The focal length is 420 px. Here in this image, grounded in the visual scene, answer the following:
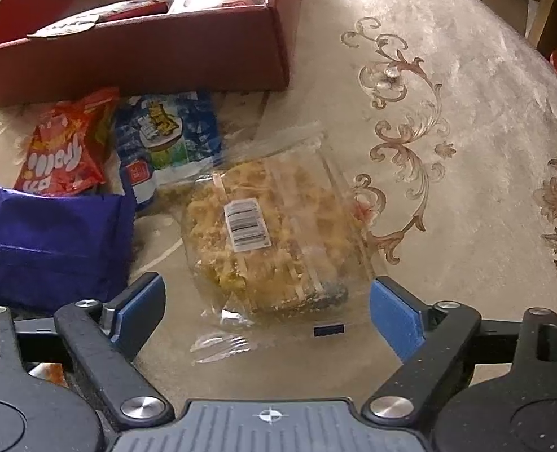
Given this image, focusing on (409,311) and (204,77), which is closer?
(409,311)

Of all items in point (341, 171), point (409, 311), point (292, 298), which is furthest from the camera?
point (341, 171)

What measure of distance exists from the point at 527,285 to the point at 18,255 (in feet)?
0.909

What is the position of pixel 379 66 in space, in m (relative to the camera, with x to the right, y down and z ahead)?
(0.069, -0.108, 0.266)

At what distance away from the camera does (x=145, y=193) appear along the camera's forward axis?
24.1 cm

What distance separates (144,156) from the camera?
24.7 centimetres

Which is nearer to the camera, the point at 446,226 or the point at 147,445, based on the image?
the point at 147,445

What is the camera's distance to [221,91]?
0.905ft

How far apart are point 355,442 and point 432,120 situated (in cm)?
22.8

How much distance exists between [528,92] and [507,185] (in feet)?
0.263

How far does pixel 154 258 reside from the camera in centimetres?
23.2

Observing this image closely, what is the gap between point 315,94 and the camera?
10.39 inches

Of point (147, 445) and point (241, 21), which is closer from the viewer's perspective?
point (147, 445)

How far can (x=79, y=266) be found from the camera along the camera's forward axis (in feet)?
0.699

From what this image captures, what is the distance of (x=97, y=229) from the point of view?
0.221 m

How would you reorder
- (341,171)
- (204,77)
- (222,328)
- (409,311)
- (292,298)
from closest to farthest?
(409,311) < (292,298) < (222,328) < (341,171) < (204,77)

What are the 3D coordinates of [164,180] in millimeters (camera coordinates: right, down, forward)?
(-67, -26, 240)

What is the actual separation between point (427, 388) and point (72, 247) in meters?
0.204

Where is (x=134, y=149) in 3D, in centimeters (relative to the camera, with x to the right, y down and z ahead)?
(-9.1, -4.7, 25.2)

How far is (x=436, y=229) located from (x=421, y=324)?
13.1cm

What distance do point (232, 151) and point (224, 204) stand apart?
0.052m

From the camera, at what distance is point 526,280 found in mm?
195

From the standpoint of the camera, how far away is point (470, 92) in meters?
0.247
